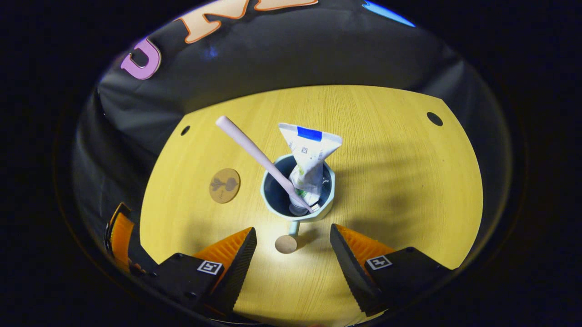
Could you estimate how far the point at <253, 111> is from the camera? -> Maybe 384 millimetres.
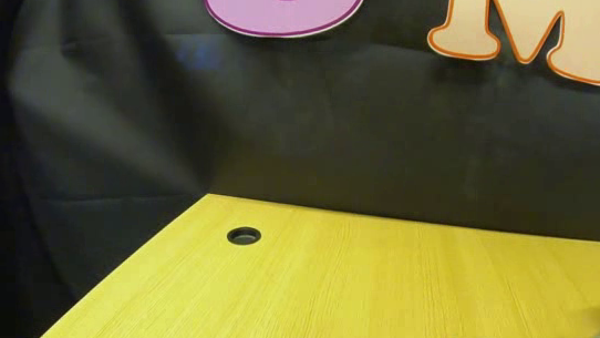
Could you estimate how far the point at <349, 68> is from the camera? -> Maybe 516 millimetres.
